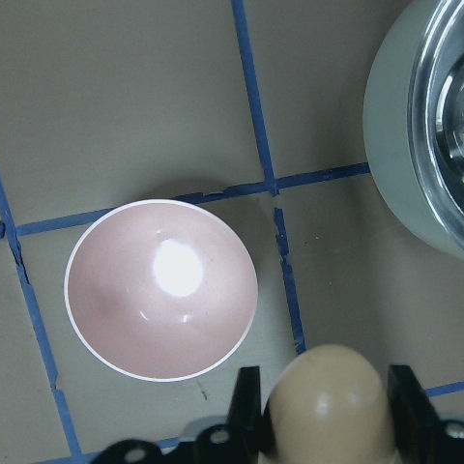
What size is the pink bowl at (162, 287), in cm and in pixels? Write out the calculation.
Actual span ≈ 14.9 cm
Edge pixels: (93, 223), (227, 357)
Span in pixels = sqrt((227 - 93)^2 + (357 - 223)^2) = 190 px
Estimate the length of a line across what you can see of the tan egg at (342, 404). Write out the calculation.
Actual span ≈ 3.9 cm
Edge pixels: (268, 404), (388, 404)
Span in pixels = 388 - 268 = 120 px
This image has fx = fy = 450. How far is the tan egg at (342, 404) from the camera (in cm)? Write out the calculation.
Distance from the camera = focal length * actual span / span in pixels = 450 * 3.9 / 120 = 14.6 cm
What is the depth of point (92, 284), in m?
0.370
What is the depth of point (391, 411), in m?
0.148
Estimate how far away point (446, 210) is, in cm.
28.9
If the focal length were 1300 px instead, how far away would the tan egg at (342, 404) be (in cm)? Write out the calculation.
Distance from the camera = focal length * actual span / span in pixels = 1300 * 3.9 / 120 = 42.2 cm
